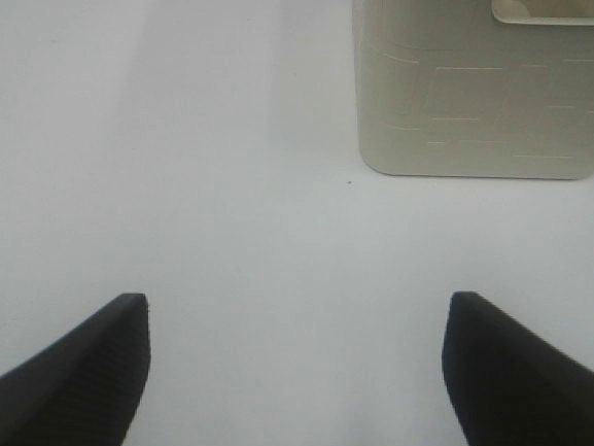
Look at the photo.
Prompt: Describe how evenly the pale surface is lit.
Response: The lighting is soft and fairly even, with no harsh shadows.

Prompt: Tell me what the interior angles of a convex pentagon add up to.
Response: The interior angles of a convex pentagon add up to 540 degrees.

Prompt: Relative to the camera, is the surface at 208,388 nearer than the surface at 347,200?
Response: yes

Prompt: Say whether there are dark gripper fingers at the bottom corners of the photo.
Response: Yes, there are.

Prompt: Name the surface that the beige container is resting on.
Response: A plain white surface

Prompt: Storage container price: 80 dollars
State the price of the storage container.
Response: 80 dollars

